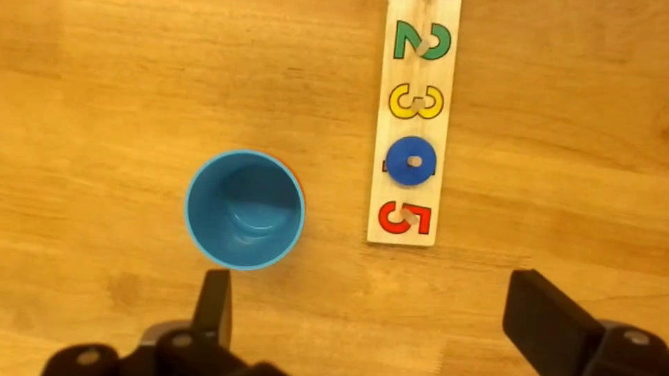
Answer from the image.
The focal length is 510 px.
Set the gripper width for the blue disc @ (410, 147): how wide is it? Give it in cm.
3.8 centimetres.

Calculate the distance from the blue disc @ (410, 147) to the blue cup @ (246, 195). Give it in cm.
13.6 centimetres.

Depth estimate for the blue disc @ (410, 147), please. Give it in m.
0.391 metres.

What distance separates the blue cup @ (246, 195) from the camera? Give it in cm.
42.3 centimetres.

